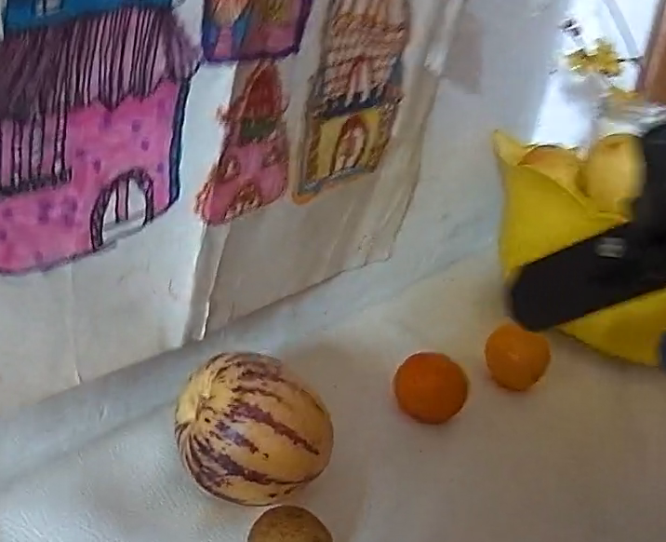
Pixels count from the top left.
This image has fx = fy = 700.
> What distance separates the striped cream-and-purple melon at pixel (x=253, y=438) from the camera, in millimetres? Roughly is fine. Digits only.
204
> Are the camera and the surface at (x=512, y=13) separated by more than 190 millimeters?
Yes
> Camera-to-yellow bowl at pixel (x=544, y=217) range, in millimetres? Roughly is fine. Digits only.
399
